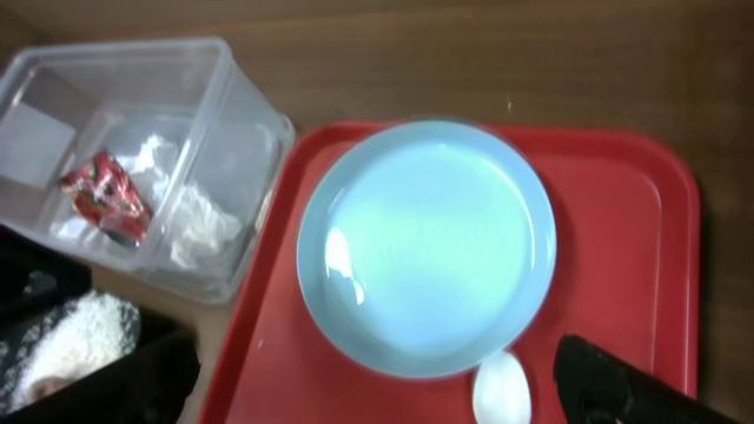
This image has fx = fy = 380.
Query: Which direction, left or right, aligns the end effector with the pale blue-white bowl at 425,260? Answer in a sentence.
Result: The pale blue-white bowl at 425,260 is positioned to the gripper's right.
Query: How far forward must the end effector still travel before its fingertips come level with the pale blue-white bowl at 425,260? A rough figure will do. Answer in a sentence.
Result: For the fingertips to be even with the pale blue-white bowl at 425,260, the arm must advance 17 cm.
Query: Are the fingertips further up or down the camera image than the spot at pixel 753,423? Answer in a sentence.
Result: In the camera image, the fingertips appear further up.
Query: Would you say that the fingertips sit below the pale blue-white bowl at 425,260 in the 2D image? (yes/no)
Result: Yes.
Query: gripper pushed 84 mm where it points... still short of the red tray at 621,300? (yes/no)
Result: Yes.
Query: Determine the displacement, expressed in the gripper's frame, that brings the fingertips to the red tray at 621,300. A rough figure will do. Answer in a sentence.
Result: The TCP reaches the red tray at 621,300 after a tool-frame translation of 15 cm to the right, 8 cm down and 12 cm forward.
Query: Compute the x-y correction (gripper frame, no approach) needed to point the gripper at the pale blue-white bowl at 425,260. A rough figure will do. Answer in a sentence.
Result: To center the pale blue-white bowl at 425,260 on the tool axis, the gripper moves 4 cm to the right and 8 cm down.
